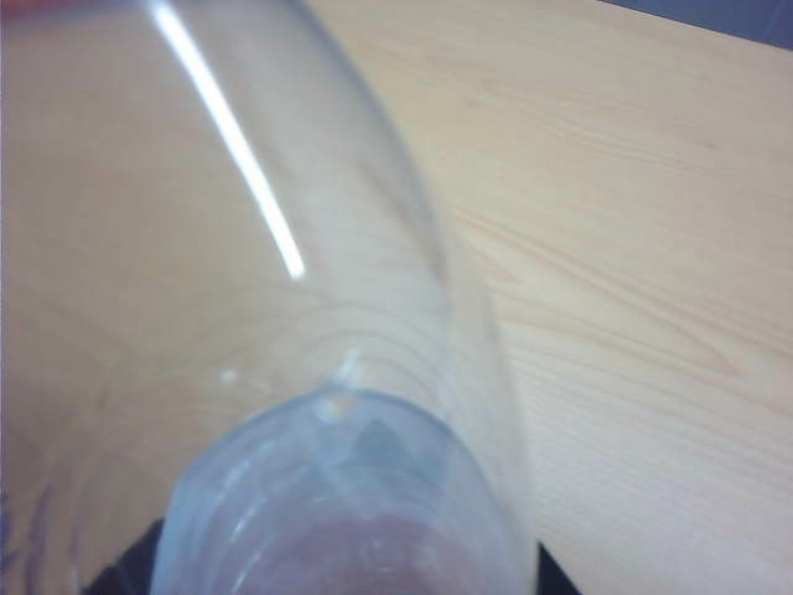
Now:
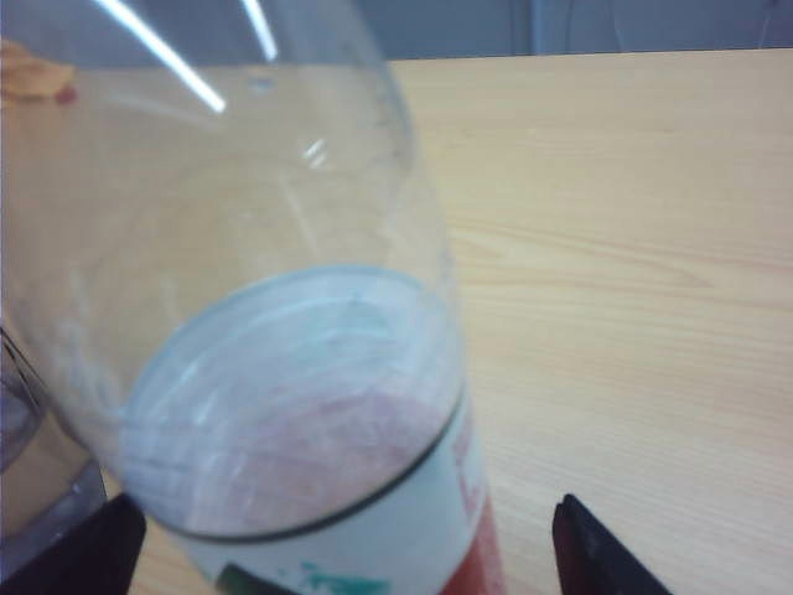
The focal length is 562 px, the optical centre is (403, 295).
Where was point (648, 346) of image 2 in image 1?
[669, 446]
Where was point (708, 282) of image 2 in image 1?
[738, 369]
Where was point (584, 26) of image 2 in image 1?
out of view
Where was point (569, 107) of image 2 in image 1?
[609, 80]
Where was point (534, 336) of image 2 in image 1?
[545, 405]
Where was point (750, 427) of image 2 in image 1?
[762, 577]
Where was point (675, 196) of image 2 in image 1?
[715, 241]
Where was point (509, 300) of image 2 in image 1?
[521, 347]
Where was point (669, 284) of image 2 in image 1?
[698, 364]
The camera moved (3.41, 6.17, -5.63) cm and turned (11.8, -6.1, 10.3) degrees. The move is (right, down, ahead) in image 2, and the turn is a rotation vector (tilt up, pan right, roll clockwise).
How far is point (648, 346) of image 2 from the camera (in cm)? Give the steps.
Same point in image 1: (669, 446)
Lens distortion: small
Corrected for the turn = (669, 446) rotated by (-11.8, 6.1, -10.3) degrees = (808, 528)
Shift in y = 528 - 346 = 182 px
Pixels from centre = 528 - 295 = 233 px
Depth = (focal length × move down - pixels from centre × move ahead) / shift = (562 × 6.17 - 233 × (-5.63)) / 182 = (3467.54 - (-1311.79)) / 182 = 4779.33 / 182 = 26.3 cm
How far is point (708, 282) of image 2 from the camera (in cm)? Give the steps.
Same point in image 1: (738, 369)
Lens distortion: small
Corrected for the turn = (738, 369) rotated by (-11.8, 6.1, -10.3) degrees = (861, 426)
Shift in x = 861 - 708 = 153 px
Pixels from centre = 861 - 403 = 458 px
Depth = (focal length × move right - pixels from centre × move ahead) / shift = (562 × 3.41 - 458 × (-5.63)) / 153 = (1916.42 - (-2578.54)) / 153 = 4494.96 / 153 = 29.4 cm
